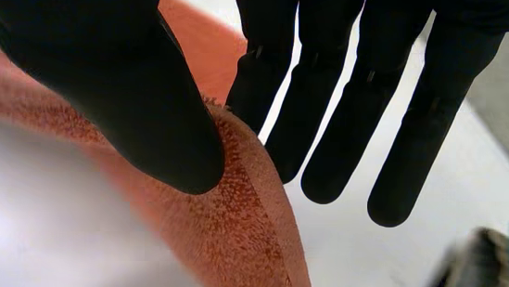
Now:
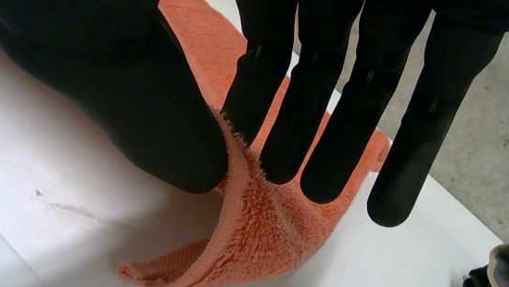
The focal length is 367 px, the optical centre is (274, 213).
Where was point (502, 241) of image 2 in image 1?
out of view
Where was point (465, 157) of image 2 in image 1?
out of view
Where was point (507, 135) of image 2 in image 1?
out of view
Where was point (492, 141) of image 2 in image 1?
out of view
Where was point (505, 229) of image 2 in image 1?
out of view
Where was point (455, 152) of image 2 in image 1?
out of view
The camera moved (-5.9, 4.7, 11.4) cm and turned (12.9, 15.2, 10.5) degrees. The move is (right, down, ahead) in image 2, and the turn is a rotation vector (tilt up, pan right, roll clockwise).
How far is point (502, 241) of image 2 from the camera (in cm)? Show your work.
Match in image 1: out of view, so can't triangulate
Estimated depth ≈ 55.6 cm
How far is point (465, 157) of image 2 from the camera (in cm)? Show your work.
Match in image 1: out of view, so can't triangulate
Estimated depth ≈ 54.8 cm
